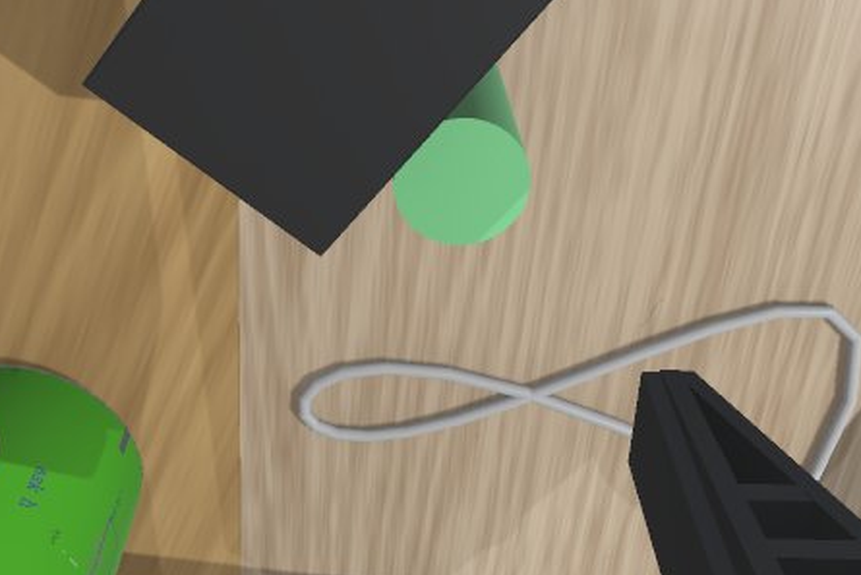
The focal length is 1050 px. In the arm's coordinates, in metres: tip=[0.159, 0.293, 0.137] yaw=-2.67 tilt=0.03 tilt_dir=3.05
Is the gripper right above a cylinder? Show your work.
Cylinder: at (467, 171)
Spot straight below the gripper: (339, 124)
Error right in the picture ~ 0.025 m
Error up in the picture ~ -0.016 m
Picture right, in the arm's axes = (cos(yaw), sin(yaw)) = (cos(-2.67), sin(-2.67)) = (-0.891, -0.454)
Picture up, in the arm's axes = (-sin(yaw), cos(yaw)) = (0.454, -0.891)
Move = error right * picture right + error up * picture up = 0.025 * (-0.891, -0.454) + (-0.016) * (0.454, -0.891) = (-0.030, 0.003) m
New position = tip + move = (0.159, 0.293) + (-0.030, 0.003) = (0.129, 0.296) m
Distance to move = sqrt((-0.030)**2 + 0.003**2) = 0.030 m
Lined up (within 0.02 m)? 0.030 >= 0.02, so no
